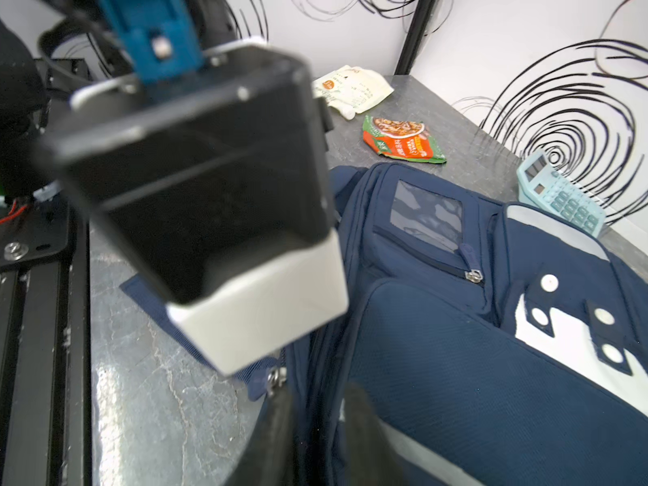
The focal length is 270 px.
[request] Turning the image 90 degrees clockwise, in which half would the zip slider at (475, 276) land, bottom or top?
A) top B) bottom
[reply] B)
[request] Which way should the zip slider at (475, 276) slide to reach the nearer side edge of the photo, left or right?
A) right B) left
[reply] A)
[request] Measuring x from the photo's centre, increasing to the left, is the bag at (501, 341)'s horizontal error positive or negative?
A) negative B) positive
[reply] A)
